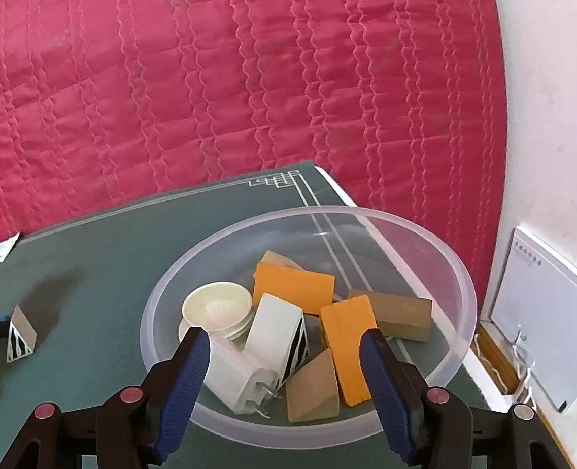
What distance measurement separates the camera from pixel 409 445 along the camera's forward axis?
0.193ft

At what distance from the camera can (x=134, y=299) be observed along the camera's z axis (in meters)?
0.273

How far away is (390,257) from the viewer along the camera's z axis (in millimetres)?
270

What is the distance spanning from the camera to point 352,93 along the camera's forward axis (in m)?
0.526

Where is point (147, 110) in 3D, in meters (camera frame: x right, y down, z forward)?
(-0.247, -0.223, 0.482)

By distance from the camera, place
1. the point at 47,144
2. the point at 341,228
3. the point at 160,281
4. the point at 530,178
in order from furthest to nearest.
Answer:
the point at 530,178 → the point at 47,144 → the point at 341,228 → the point at 160,281

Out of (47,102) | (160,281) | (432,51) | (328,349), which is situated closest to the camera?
(328,349)

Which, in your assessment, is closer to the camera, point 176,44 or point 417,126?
point 176,44

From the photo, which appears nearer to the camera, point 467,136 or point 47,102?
point 47,102

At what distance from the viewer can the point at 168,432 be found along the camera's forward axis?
65 millimetres

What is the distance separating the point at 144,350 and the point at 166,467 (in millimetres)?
73

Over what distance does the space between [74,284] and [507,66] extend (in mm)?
941

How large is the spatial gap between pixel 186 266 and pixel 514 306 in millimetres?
868

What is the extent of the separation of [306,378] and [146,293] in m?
0.194

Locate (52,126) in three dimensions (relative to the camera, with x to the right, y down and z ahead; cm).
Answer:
(-45.1, -21.5, 44.8)

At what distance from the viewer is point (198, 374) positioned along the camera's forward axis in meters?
0.095

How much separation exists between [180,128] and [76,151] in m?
0.216

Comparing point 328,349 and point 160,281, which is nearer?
point 328,349

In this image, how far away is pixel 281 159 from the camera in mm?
559

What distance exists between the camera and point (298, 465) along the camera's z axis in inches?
5.03

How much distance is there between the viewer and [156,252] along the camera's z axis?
347 mm

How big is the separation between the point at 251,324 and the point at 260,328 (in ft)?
0.053

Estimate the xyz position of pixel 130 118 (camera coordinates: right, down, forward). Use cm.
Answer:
(-28.1, -21.1, 48.1)
